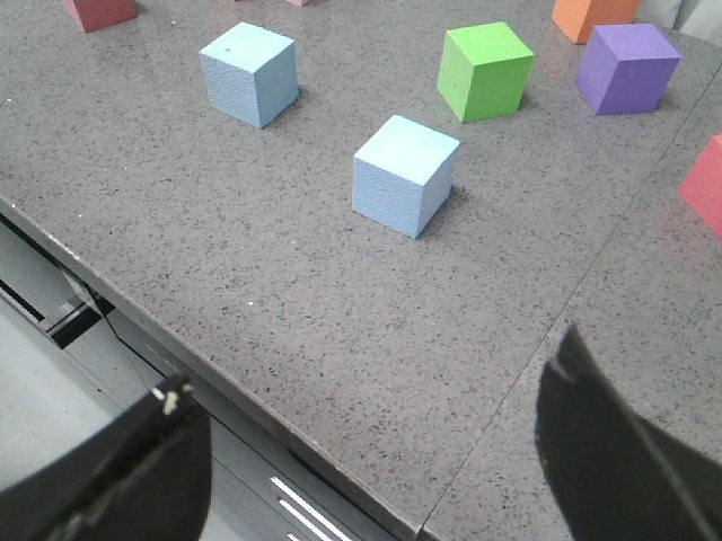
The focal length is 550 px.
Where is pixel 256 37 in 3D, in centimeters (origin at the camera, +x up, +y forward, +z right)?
(19.8, 50.3, -9.1)

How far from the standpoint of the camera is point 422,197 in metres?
0.40

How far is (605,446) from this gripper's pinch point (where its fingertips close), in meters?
0.05

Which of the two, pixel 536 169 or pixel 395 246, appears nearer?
pixel 395 246

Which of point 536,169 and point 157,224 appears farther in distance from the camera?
point 536,169

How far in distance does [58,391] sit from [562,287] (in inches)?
48.28

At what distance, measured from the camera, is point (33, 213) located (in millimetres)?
441

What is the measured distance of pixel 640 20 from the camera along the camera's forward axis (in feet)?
2.20

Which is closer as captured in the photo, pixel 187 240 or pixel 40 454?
pixel 187 240

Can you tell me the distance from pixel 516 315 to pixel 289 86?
29.9 centimetres

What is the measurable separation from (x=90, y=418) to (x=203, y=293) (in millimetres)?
1015

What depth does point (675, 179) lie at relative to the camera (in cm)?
49.1

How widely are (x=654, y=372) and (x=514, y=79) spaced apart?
28.2cm

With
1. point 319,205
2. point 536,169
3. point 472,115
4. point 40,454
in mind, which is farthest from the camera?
point 40,454

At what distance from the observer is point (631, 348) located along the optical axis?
15.05 inches

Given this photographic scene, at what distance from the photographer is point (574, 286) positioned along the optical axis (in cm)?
41.4

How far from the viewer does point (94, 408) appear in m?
1.25

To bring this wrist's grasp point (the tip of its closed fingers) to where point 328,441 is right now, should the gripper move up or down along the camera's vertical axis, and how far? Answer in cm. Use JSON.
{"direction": "down", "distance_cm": 7.9}

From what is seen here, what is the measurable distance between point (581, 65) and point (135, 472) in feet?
1.93

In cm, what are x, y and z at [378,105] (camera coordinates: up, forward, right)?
(14.9, 54.5, 2.0)

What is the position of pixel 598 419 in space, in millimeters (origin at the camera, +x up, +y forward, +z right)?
(-26, 89, 38)

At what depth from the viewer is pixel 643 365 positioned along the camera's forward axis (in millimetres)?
374

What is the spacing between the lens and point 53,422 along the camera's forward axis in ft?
4.03

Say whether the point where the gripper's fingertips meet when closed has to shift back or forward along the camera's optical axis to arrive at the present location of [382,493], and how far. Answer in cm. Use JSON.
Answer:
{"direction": "forward", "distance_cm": 20.2}

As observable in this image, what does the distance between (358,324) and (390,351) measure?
0.03m

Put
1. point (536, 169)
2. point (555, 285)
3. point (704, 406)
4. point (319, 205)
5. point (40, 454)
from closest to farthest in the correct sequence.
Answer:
point (704, 406), point (555, 285), point (319, 205), point (536, 169), point (40, 454)

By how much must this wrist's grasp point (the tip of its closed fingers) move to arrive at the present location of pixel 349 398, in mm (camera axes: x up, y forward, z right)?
(-58, 236, -8)
